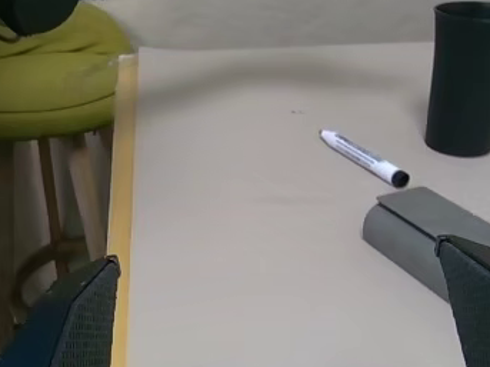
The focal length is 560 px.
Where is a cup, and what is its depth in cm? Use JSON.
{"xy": [480, 37], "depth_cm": 43.2}
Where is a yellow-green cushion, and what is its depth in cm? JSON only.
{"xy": [46, 84], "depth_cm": 85.7}
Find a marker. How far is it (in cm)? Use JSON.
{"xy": [385, 170], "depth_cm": 45.2}
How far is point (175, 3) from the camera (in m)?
1.04
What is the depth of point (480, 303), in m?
0.11
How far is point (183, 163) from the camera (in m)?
0.49
